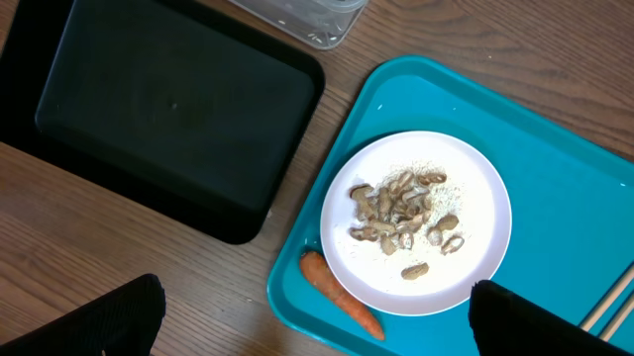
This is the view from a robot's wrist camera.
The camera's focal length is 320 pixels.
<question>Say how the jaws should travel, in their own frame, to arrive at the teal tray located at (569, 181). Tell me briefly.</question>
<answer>It's 25.7 centimeters right, 7.3 centimeters down and 22.1 centimeters forward.</answer>
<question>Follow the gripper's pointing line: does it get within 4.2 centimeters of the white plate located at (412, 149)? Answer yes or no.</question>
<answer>No.</answer>
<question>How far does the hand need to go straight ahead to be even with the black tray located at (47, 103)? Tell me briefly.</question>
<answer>25.2 centimeters more.</answer>
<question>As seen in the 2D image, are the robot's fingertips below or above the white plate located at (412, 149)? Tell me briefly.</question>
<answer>The robot's fingertips appear below the white plate located at (412, 149) in the 2D image.</answer>
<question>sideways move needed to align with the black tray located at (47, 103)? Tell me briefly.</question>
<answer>Roughly 27.4 centimeters left for the black tray located at (47, 103).</answer>
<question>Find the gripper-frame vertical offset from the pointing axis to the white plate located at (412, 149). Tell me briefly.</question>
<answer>Shift 4.0 centimeters down.</answer>
